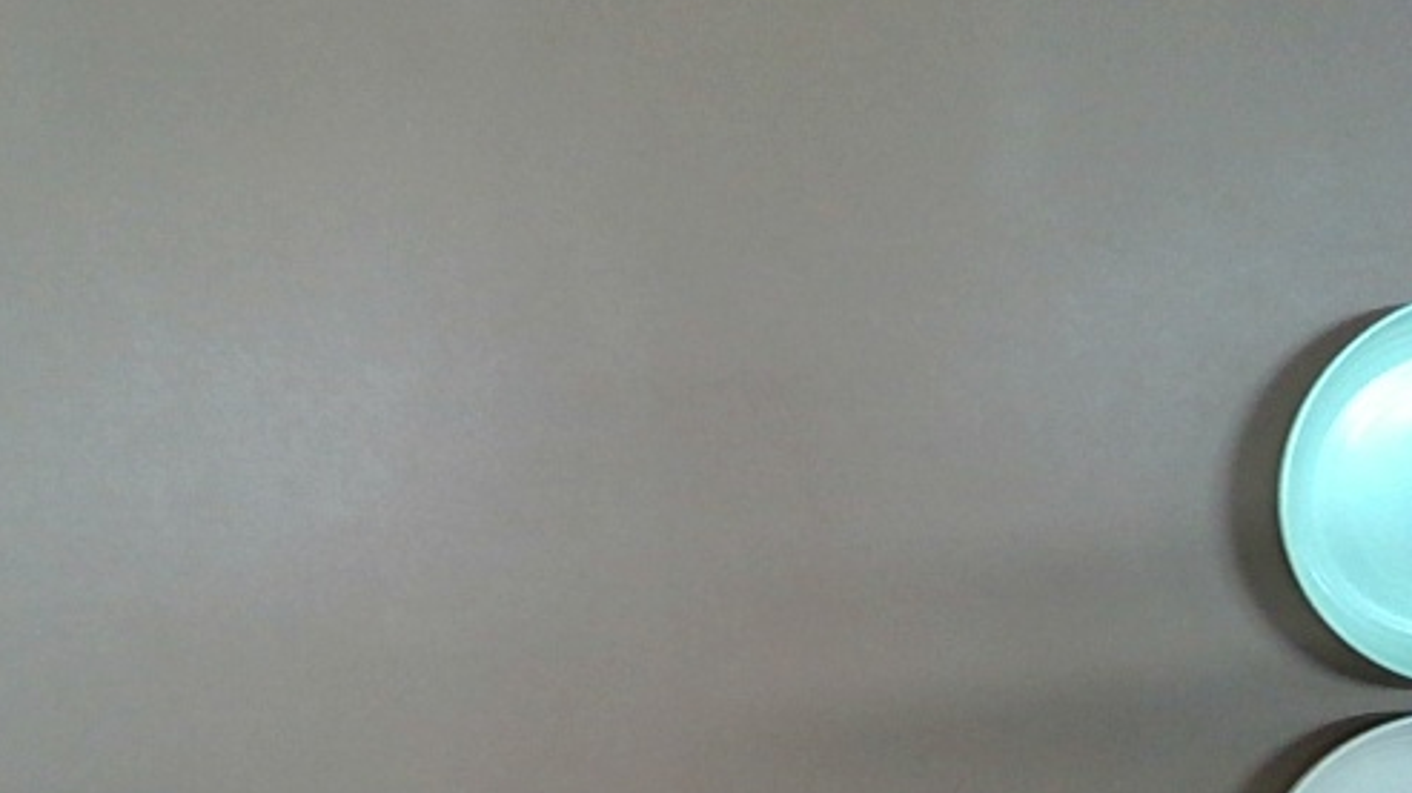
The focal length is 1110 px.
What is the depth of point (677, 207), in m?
0.57
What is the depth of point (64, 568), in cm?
59.6
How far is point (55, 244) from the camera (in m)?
0.58
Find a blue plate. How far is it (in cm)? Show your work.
Position in the image: (1396, 456)
Opposite edges: (1393, 313), (1393, 668)
Size in pixels = 668 - 313 = 355 px
Real size ≈ 17.6 cm
Depth = focal length · real size / size in pixels = 1110 · 17.6 / 355 = 55.0 cm
